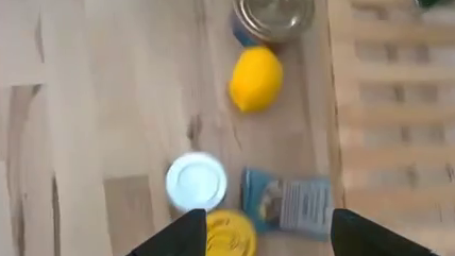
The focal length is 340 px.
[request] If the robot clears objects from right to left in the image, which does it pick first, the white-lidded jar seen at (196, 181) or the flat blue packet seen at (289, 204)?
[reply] The flat blue packet
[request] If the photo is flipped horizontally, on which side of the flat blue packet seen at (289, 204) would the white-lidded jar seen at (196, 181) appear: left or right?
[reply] Right
